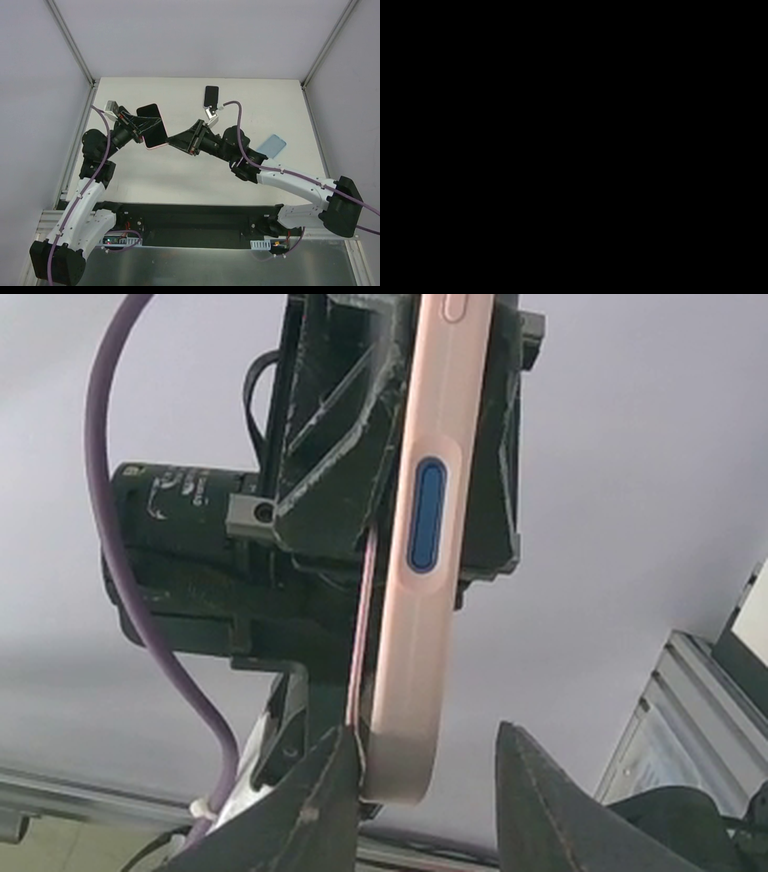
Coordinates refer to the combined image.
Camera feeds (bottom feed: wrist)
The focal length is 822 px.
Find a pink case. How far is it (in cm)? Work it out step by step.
Position in the image: (443, 446)
Edge pixels: (401, 458), (468, 467)
Size in pixels = sqrt((468 - 401)^2 + (467 - 458)^2) = 68 px
True size ≈ 1.1 cm
Distance = focal length * true size / size in pixels = 822 * 1.1 / 68 = 13.3 cm
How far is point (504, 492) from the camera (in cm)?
17.9
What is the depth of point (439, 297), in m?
0.13
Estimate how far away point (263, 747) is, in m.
0.33
